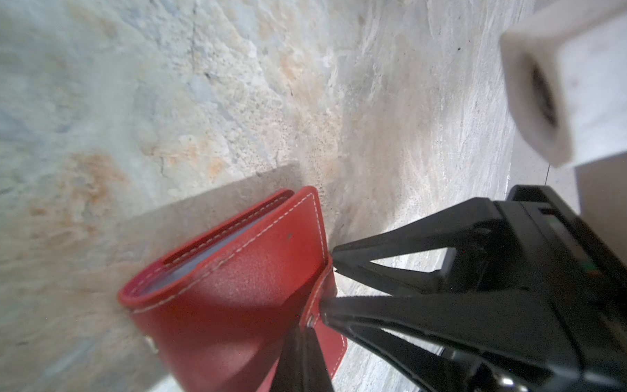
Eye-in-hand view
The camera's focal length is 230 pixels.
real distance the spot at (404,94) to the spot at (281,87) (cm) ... 10
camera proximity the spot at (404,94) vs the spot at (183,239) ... spot at (183,239)
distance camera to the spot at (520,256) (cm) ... 9
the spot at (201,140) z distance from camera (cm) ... 8
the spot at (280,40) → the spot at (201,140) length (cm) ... 5
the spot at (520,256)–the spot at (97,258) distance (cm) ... 14
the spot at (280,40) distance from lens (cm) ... 9
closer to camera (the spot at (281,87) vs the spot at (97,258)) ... spot at (97,258)
